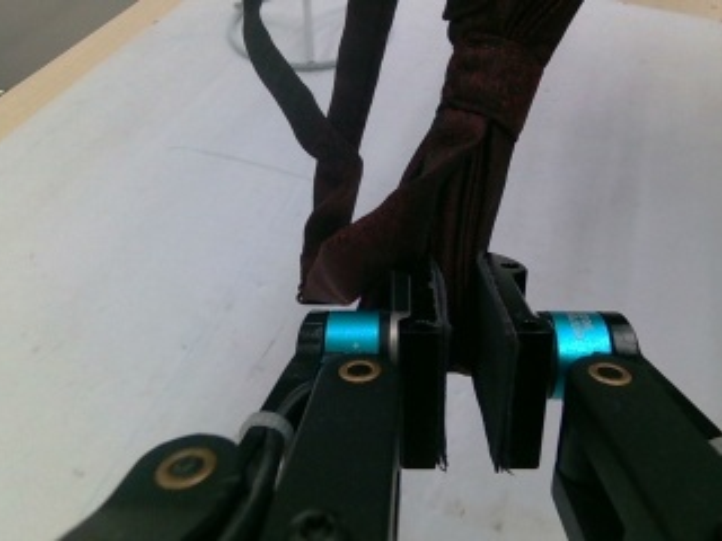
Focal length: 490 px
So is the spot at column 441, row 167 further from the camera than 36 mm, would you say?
Yes.

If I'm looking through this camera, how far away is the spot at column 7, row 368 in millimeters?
It's about 248 mm away.

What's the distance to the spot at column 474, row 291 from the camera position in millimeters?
90 mm.

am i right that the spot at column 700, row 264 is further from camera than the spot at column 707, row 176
No.

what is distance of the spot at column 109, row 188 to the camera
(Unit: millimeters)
It's 317 mm away.

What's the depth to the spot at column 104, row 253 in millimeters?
I'd estimate 286 mm.

